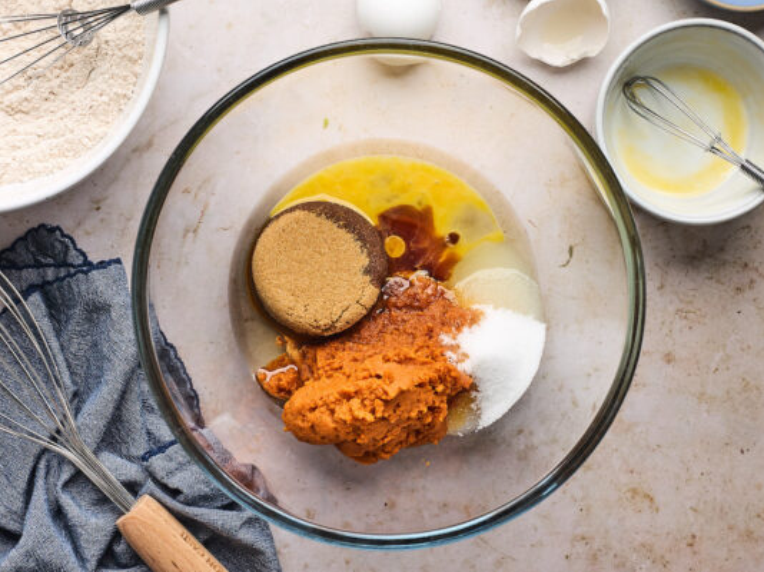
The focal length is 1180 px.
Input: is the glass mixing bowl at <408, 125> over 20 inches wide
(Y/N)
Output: N
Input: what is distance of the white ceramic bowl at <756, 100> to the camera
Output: about 23.5 inches
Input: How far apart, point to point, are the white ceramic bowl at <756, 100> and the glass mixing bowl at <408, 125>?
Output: about 7.0 inches
